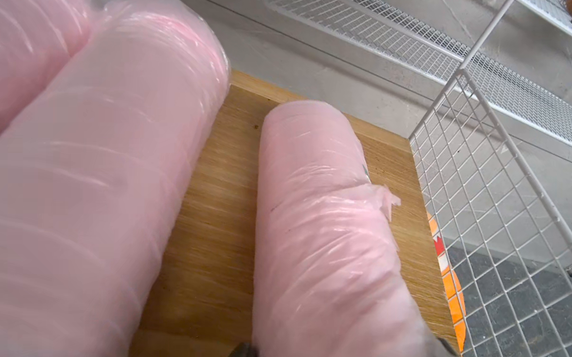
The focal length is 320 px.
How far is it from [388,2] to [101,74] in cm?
31.9

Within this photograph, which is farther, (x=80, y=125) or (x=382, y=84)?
(x=382, y=84)

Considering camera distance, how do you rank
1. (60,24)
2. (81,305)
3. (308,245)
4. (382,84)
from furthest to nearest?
(382,84) → (60,24) → (308,245) → (81,305)

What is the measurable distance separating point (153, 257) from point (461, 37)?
401 mm

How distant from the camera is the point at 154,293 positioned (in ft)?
0.398

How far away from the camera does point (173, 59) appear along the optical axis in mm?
135

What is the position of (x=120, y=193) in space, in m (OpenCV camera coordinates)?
(-0.042, 0.004, 0.093)

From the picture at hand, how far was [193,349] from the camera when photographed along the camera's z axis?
0.369 feet

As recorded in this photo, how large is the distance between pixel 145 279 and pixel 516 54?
18.04 inches

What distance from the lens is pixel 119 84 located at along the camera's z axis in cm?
11.4

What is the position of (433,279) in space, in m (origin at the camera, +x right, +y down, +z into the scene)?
(0.079, 0.051, 0.158)

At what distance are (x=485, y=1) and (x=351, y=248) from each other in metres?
0.376

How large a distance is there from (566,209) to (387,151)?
0.572 metres

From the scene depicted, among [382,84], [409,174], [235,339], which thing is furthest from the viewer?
[382,84]

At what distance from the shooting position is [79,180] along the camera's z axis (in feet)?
0.290

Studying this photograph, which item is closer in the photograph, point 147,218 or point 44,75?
point 147,218

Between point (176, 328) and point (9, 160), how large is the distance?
0.212 ft

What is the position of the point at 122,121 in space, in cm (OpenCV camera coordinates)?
(-4.7, -1.6, 10.5)

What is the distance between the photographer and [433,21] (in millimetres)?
348

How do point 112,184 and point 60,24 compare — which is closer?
point 112,184

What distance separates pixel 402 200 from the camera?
0.635ft

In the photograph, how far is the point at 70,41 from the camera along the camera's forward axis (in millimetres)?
143
